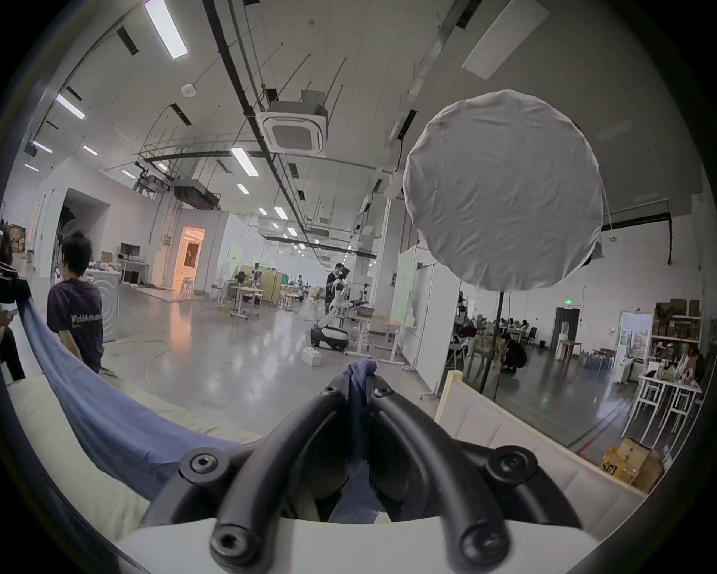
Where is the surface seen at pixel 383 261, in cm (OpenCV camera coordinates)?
(66.7, -70.0, 570.7)

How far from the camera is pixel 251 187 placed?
623.0 cm

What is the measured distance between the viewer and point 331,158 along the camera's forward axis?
5.586 meters

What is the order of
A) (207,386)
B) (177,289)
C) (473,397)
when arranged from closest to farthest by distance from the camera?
(473,397)
(207,386)
(177,289)

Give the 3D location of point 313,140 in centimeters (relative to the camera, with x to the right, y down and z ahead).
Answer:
(-68.2, -219.1, 263.2)

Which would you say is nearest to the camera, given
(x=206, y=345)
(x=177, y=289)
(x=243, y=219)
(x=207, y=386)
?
(x=207, y=386)

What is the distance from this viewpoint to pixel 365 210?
693.6 cm

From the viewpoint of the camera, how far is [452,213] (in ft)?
2.499

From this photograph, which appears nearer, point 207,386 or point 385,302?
point 207,386

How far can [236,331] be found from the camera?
11.722 feet

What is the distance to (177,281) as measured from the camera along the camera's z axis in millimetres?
5357

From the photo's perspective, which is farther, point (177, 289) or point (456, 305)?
point (177, 289)

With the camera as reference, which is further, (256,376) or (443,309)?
(443,309)

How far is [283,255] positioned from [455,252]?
6.684 metres

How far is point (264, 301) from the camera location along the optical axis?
6451 mm

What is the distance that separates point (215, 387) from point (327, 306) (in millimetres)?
2712

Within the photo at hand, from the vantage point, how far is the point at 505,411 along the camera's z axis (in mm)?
508

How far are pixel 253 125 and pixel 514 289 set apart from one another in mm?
4101

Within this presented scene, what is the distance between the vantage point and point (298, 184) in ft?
21.984

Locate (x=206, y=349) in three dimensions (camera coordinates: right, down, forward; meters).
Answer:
(-2.118, 0.872, 2.369)

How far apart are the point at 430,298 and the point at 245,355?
286.9 centimetres

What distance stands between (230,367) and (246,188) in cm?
650.5

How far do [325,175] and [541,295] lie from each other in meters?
8.916
